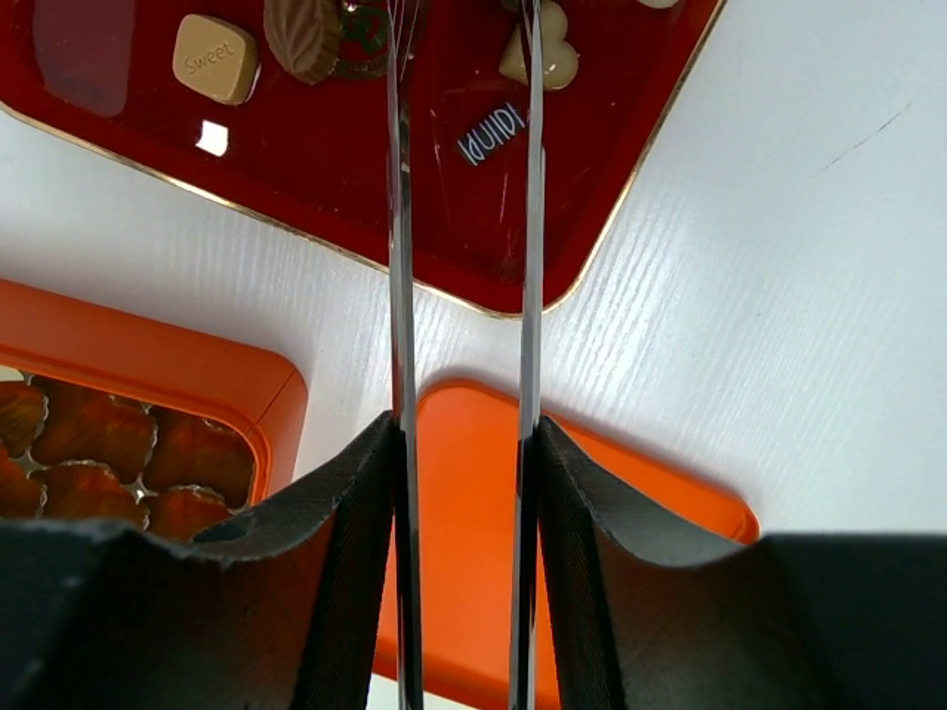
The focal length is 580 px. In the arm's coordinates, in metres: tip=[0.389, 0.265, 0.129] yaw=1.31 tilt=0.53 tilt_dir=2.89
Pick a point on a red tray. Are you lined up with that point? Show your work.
Red tray: pixel (86, 74)
Spot straight below the gripper: (471, 310)
Offset right in the picture ≈ -0.145 m
Offset up in the picture ≈ 0.093 m
Picture right, in the arm's axes = (cos(yaw), sin(yaw)) = (cos(1.31), sin(1.31)) = (0.258, 0.966)
Picture up, in the arm's axes = (-sin(yaw), cos(yaw)) = (-0.966, 0.258)
Move = offset right × picture right + offset up × picture up = -0.145 × (0.258, 0.966) + 0.093 × (-0.966, 0.258) = (-0.127, -0.116) m
Goal = tip + move = (0.389, 0.265) + (-0.127, -0.116) = (0.262, 0.149) m
Distance to move = √((-0.127)² + (-0.116)²) = 0.172 m
Lined up (within 0.02 m)? 0.172 ≥ 0.02, so no
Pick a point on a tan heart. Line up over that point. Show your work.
Tan heart: pixel (560, 58)
Spot straight below the gripper: (471, 310)
Offset right in the picture ≈ 0.031 m
Offset up in the picture ≈ 0.098 m
Picture right, in the arm's axes = (cos(yaw), sin(yaw)) = (cos(1.31), sin(1.31)) = (0.258, 0.966)
Picture up, in the arm's axes = (-sin(yaw), cos(yaw)) = (-0.966, 0.258)
Move = offset right × picture right + offset up × picture up = 0.031 × (0.258, 0.966) + 0.098 × (-0.966, 0.258) = (-0.087, 0.055) m
Goal = tip + move = (0.389, 0.265) + (-0.087, 0.055) = (0.302, 0.320) m
Distance to move = √((-0.087)² + 0.055²) = 0.103 m
Lined up before the move (within 0.02 m)? 0.103 ≥ 0.02, so no
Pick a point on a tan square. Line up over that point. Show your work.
Tan square: pixel (215, 55)
Spot straight below the gripper: (471, 310)
Offset right in the picture ≈ -0.091 m
Offset up in the picture ≈ 0.098 m
Picture right, in the arm's axes = (cos(yaw), sin(yaw)) = (cos(1.31), sin(1.31)) = (0.258, 0.966)
Picture up, in the arm's axes = (-sin(yaw), cos(yaw)) = (-0.966, 0.258)
Move = offset right × picture right + offset up × picture up = -0.091 × (0.258, 0.966) + 0.098 × (-0.966, 0.258) = (-0.118, -0.063) m
Goal = tip + move = (0.389, 0.265) + (-0.118, -0.063) = (0.271, 0.202) m
Distance to move = √((-0.118)² + (-0.063)²) = 0.134 m
Lined up before the move (within 0.02 m)? 0.134 ≥ 0.02, so no
